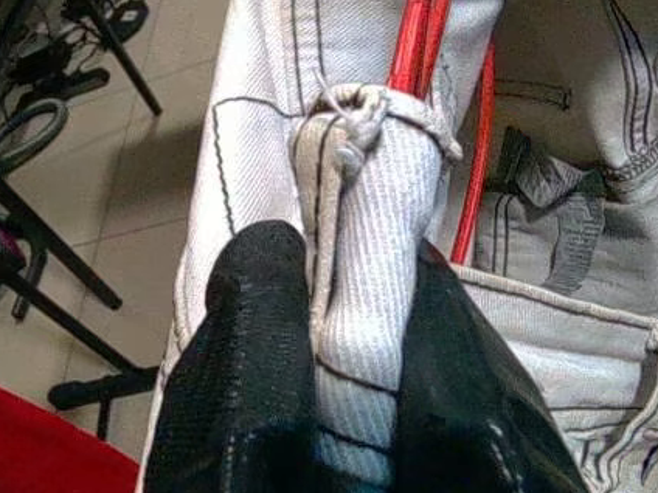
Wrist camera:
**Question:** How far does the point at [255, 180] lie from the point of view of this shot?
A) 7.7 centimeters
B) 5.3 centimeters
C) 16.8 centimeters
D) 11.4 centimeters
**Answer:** D

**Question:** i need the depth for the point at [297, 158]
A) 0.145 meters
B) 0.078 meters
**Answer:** B

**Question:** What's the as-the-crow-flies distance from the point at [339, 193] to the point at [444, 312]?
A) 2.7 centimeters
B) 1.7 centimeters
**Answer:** B

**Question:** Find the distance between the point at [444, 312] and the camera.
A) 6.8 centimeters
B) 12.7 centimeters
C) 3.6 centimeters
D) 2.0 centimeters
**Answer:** A

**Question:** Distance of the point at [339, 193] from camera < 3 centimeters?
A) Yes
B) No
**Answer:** B

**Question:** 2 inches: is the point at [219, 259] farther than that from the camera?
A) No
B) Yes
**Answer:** B

